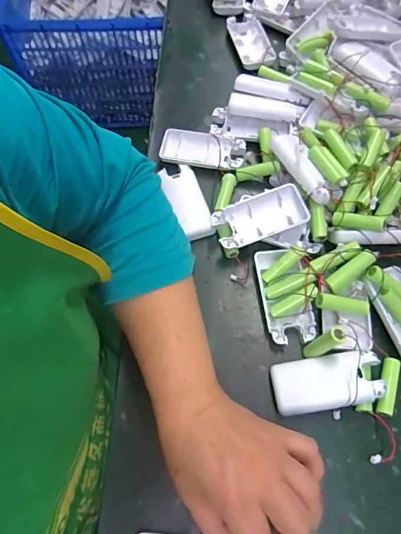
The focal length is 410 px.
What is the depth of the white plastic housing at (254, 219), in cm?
42.6
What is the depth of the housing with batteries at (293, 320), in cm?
39.7
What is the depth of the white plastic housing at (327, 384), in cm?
36.1
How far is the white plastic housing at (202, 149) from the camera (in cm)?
47.7
